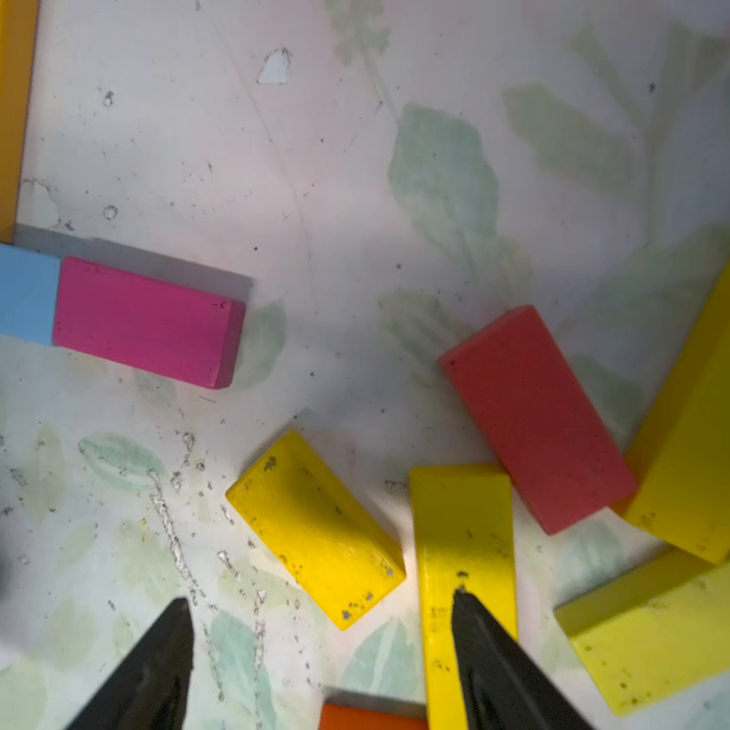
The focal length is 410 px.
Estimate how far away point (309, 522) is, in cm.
13.6
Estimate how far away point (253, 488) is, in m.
0.138
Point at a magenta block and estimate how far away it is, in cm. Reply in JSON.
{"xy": [147, 320], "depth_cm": 13.6}
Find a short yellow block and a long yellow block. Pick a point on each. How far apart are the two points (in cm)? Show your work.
Short yellow block: pixel (314, 528), depth ≈ 13.6 cm
Long yellow block: pixel (463, 531), depth ≈ 13.0 cm
Offset across the image ≈ 4.7 cm
Depth offset = 13.6 - 13.0 = 0.6 cm
Distance = √(offset across the image² + depth offset²) = √(4.7² + 0.6²) = 4.7 cm
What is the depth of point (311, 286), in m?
0.142
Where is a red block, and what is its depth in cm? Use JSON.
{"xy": [537, 418], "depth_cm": 12.2}
